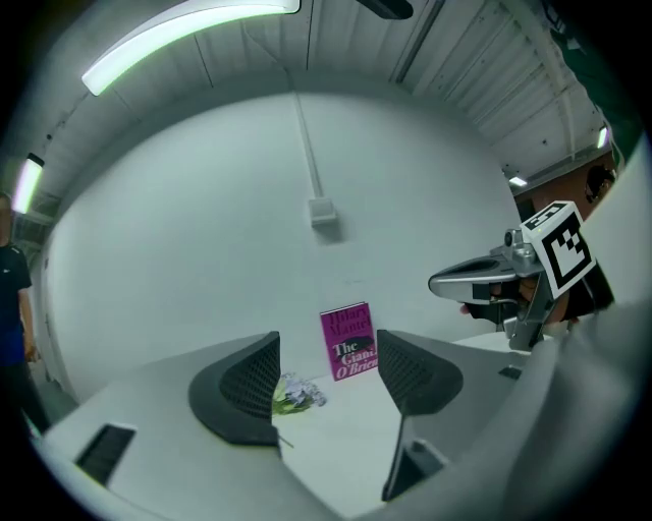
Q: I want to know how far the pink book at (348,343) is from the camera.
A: Approximately 18.1 in.
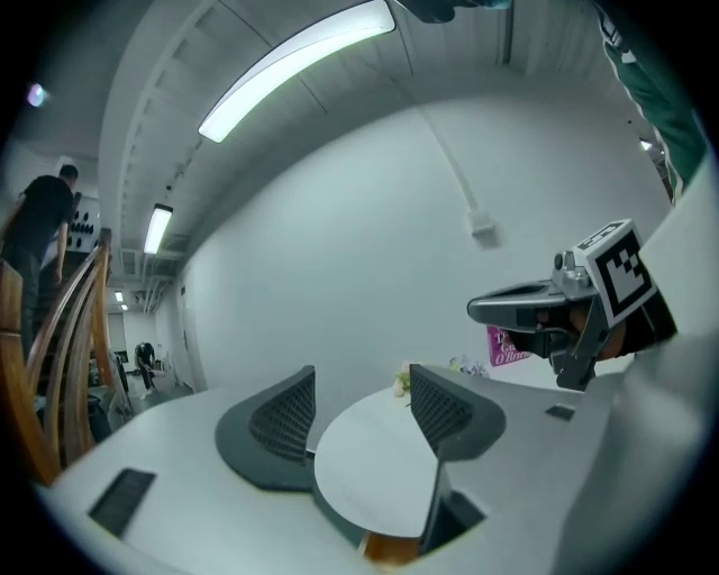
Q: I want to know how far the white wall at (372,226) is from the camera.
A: Approximately 30.3 in.
